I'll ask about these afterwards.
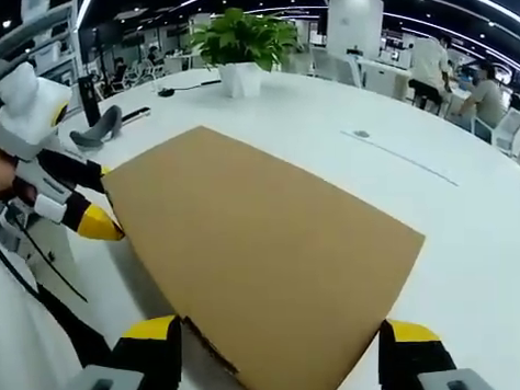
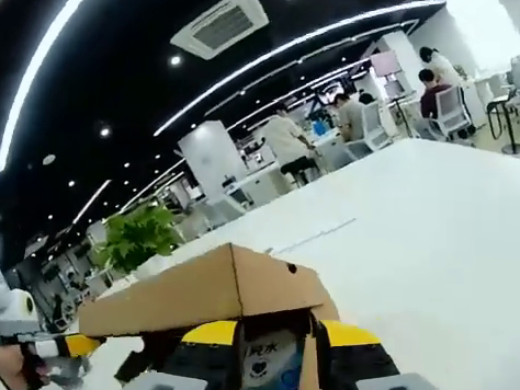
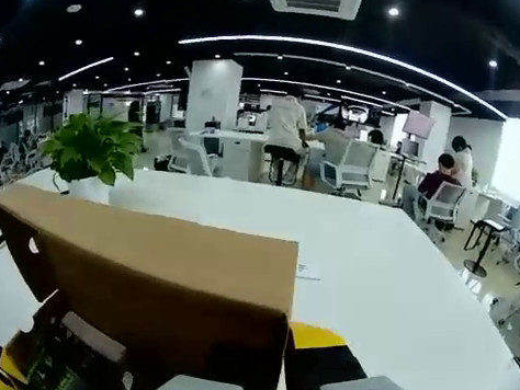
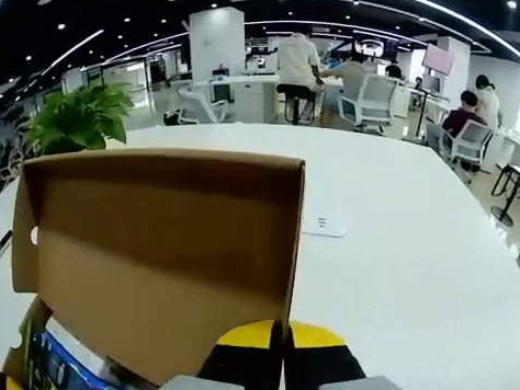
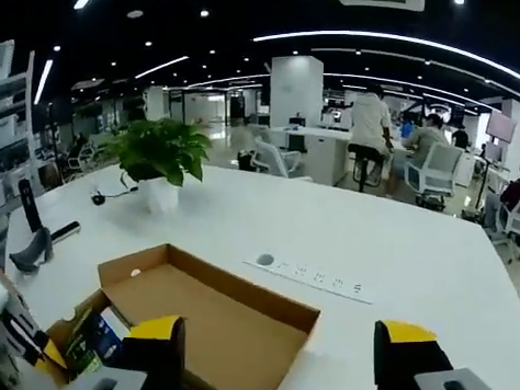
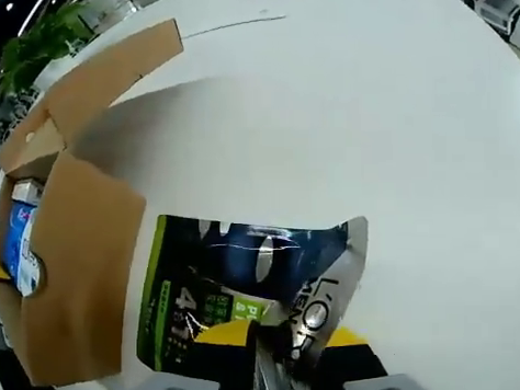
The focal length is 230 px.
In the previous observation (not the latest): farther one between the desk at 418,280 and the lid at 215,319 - The desk
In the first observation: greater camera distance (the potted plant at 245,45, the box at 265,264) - The potted plant
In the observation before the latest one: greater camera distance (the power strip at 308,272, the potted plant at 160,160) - The potted plant
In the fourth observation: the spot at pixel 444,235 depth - 350 millimeters
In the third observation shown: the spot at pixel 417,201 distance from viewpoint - 2592 millimeters
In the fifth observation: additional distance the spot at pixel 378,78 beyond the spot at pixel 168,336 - 4705 millimeters
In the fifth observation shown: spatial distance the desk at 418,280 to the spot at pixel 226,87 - 6196 millimeters
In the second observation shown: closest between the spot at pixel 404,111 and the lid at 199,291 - The lid at 199,291
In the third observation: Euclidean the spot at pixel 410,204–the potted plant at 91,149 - 3469 millimeters
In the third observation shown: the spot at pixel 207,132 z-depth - 3521 millimeters
